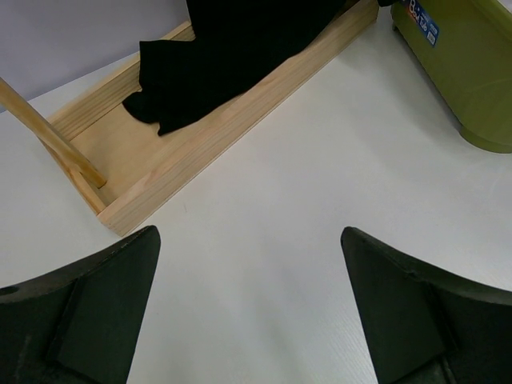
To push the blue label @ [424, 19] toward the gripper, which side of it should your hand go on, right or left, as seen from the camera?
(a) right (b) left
(a) right
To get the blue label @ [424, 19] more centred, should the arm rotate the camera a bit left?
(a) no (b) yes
(a) no
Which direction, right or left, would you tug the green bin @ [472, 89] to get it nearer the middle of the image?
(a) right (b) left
(b) left
